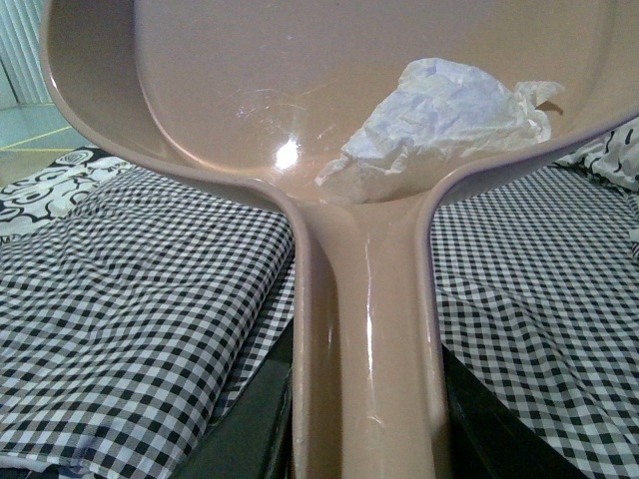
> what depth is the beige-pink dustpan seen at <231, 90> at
The beige-pink dustpan seen at <231, 90> sits 17.8 cm from the camera.
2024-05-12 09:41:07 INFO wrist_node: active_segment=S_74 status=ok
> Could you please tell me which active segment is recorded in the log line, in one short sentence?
The active segment recorded is S_74.
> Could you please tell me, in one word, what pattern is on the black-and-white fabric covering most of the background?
Checkered
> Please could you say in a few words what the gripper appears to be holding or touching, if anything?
A beige-pink scoop-like object
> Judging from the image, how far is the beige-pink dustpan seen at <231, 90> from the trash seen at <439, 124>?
Measured in 3D, the distance from the beige-pink dustpan seen at <231, 90> to the trash seen at <439, 124> is 9.6 cm.
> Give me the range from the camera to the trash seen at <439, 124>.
In this image, the depth of the trash seen at <439, 124> is roughly 13.1 cm.
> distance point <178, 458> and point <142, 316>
Point <178, 458> and point <142, 316> are 18.6 cm apart.
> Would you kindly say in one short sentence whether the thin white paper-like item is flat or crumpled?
The thin white item is crumpled.
